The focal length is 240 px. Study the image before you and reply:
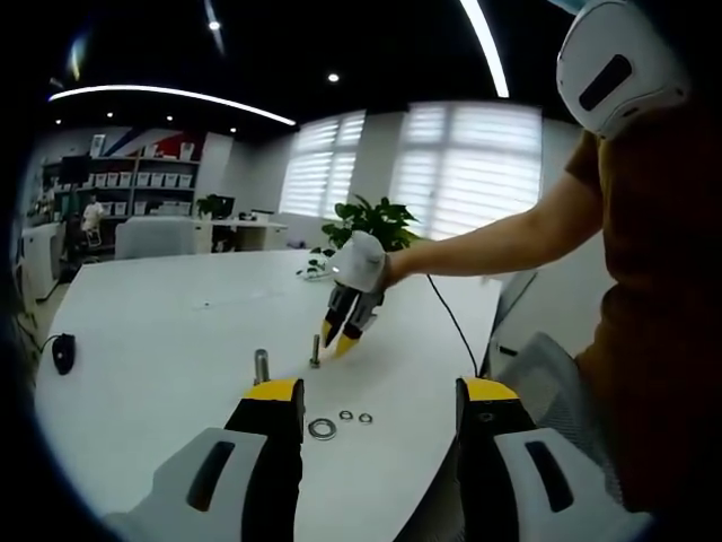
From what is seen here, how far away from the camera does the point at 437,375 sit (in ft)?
1.409

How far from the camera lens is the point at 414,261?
36.6 cm

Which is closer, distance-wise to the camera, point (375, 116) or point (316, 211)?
point (375, 116)

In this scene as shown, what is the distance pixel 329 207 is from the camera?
3065 mm

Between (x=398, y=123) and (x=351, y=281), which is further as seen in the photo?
(x=398, y=123)

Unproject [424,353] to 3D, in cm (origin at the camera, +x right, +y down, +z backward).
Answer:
(12.3, 17.2, -50.9)

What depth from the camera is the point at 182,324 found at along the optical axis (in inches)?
15.03

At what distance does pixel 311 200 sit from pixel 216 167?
5.599 ft

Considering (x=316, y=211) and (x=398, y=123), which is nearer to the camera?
(x=398, y=123)

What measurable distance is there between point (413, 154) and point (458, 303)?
199.3 cm

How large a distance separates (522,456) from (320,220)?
330.4 cm

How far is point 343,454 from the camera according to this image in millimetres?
223

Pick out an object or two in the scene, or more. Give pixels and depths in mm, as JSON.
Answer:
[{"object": "washers", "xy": [324, 427], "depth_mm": 260}]

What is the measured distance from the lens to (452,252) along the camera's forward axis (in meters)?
0.342

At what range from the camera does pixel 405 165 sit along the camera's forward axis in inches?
94.53

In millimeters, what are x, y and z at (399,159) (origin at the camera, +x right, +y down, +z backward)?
(333, -1320, -2431)

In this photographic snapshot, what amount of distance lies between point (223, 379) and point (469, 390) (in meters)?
0.345

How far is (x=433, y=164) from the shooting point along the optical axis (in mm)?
2229
